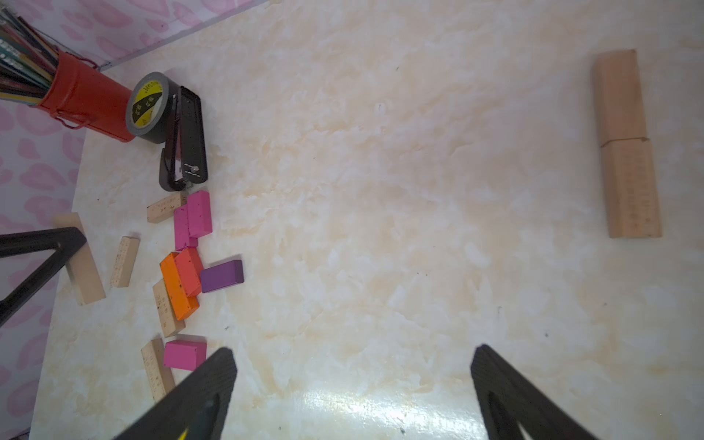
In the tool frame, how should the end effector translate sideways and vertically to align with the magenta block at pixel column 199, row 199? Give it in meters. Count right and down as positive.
[-0.221, 0.046]

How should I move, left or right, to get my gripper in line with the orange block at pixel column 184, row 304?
left

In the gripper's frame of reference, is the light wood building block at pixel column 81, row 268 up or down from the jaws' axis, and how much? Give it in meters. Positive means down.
0.043

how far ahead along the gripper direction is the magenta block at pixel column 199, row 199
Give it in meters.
0.270

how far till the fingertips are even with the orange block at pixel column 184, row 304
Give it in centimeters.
19.1

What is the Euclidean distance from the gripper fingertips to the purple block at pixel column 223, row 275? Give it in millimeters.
283

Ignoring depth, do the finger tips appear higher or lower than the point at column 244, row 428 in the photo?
higher

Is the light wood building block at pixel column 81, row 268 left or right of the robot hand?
left

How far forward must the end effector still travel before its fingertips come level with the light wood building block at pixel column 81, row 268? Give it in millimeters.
111

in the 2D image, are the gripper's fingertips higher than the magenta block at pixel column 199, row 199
no

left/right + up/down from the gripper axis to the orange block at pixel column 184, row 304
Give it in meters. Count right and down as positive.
[-0.229, 0.161]

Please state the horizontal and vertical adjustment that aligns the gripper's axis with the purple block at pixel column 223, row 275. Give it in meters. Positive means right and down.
[-0.167, 0.118]

